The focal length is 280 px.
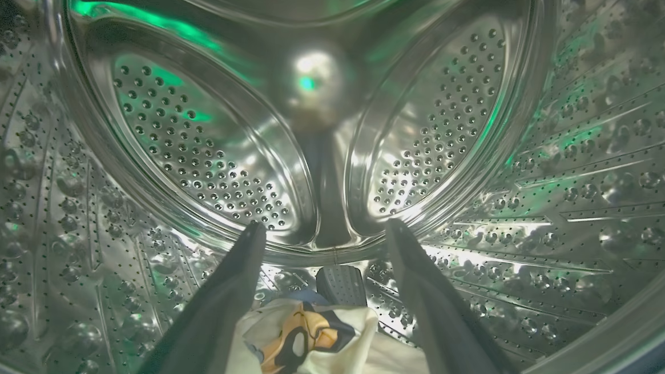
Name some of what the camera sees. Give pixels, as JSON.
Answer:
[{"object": "cream garment", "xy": [334, 350]}]

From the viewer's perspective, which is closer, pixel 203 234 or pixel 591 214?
pixel 591 214

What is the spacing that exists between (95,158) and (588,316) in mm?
503

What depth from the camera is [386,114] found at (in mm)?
344

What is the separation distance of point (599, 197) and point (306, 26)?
32.7 centimetres

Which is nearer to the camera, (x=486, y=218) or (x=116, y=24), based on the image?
(x=116, y=24)

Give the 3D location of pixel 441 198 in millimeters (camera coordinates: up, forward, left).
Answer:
(-17, 408, -160)

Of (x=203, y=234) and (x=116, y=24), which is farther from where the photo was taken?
(x=203, y=234)

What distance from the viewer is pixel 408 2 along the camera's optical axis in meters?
0.287

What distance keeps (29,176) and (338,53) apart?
0.997ft

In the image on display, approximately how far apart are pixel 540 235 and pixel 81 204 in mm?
467

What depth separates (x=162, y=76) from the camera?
1.009 feet

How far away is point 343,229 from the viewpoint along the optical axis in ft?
1.351

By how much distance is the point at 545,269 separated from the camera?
0.271m

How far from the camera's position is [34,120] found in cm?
23.9

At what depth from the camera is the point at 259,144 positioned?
0.347 metres

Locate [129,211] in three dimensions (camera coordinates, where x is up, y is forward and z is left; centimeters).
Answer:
(-2.8, 31.5, 23.2)

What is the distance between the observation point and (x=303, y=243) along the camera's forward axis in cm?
41.9
